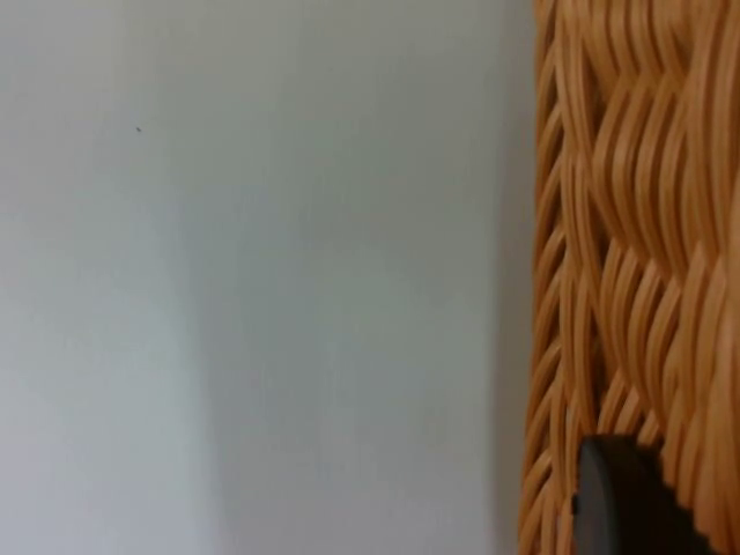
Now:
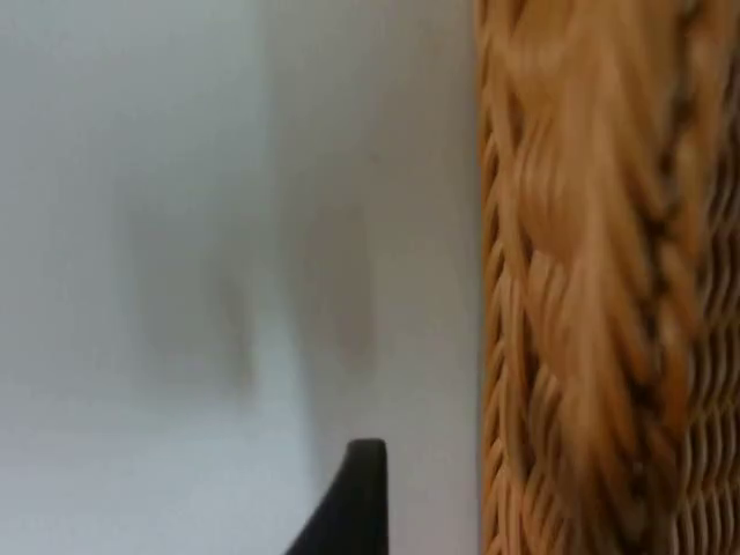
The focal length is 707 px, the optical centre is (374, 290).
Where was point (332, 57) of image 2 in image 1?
out of view
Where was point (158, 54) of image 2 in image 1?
out of view
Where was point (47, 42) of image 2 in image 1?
out of view
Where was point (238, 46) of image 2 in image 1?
out of view
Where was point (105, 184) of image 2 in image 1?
out of view
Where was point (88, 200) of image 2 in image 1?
out of view
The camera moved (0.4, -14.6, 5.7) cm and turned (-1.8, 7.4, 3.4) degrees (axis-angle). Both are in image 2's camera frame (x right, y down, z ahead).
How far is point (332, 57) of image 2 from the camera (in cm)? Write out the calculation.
In image 1: out of view, so can't triangulate
Estimated depth ≈ 13.9 cm
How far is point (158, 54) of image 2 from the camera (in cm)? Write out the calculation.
In image 1: out of view, so can't triangulate
Estimated depth ≈ 12.5 cm
